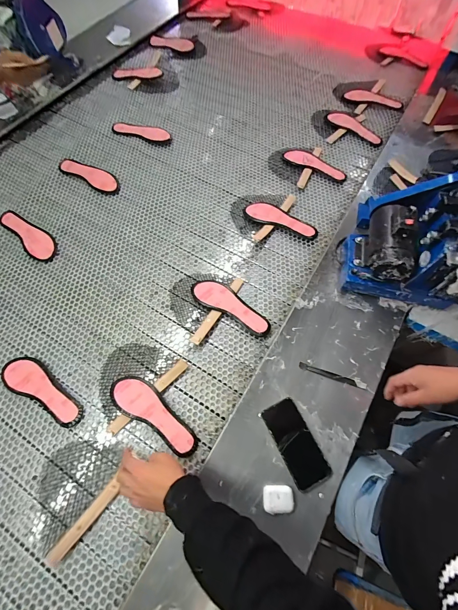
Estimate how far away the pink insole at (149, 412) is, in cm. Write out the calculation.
Opposite edges: (114, 381), (197, 446)
True size across the line of sight ≈ 23.7 cm
Size in the image = √((197 − 114)² + (446 − 381)²) = 105 px
Focal length ≈ 280 px
Depth = focal length × true size / size in the image = 280 × 23.7 / 105 = 63.2 cm
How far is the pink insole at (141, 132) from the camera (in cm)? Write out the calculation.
Opposite edges: (112, 126), (171, 137)
True size across the line of sight ≈ 22.0 cm
Size in the image = √((171 − 112)² + (137 − 126)²) = 60 px
Depth = focal length × true size / size in the image = 280 × 22.0 / 60 = 102.7 cm
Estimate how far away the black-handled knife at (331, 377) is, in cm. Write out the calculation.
Opposite edges: (298, 365), (364, 387)
True size across the line of sight ≈ 15.9 cm
Size in the image = √((364 − 298)² + (387 − 365)²) = 70 px
Depth = focal length × true size / size in the image = 280 × 15.9 / 70 = 63.6 cm
